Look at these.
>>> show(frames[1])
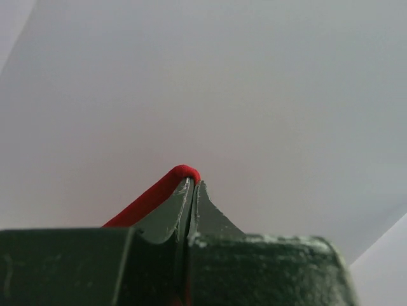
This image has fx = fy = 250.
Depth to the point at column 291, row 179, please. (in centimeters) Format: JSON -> {"value_cm": 68.9}
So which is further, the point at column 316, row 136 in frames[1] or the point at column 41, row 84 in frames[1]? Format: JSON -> {"value": "point at column 316, row 136 in frames[1]"}
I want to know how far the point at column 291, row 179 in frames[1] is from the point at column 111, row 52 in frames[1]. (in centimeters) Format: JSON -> {"value_cm": 54.0}
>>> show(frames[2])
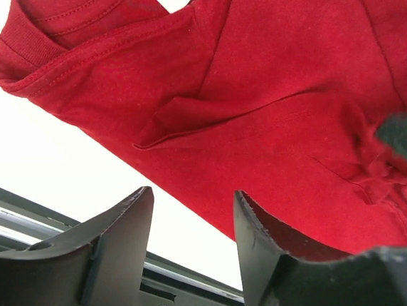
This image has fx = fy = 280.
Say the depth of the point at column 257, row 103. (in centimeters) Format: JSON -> {"value_cm": 19.7}
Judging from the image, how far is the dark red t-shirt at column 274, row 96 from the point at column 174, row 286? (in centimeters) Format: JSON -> {"value_cm": 22.3}
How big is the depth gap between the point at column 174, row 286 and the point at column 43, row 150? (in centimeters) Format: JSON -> {"value_cm": 9.1}
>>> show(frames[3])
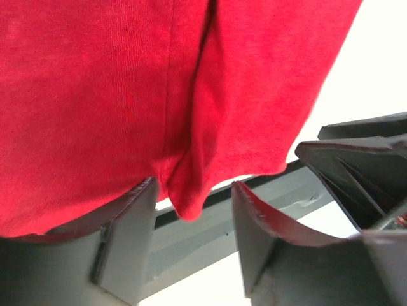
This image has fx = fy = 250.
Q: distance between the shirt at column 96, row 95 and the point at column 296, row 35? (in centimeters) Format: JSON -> {"value_cm": 10.9}
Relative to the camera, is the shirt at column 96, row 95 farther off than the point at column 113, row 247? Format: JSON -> {"value": true}
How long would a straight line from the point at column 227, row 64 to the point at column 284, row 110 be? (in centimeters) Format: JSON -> {"value_cm": 6.3}
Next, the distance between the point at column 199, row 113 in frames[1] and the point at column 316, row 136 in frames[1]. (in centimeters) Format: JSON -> {"value_cm": 31.1}
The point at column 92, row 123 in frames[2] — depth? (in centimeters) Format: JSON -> {"value_cm": 18.9}
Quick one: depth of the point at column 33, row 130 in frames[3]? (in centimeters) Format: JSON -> {"value_cm": 10.9}
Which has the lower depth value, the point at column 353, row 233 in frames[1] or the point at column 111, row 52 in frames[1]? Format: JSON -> {"value": "point at column 111, row 52 in frames[1]"}
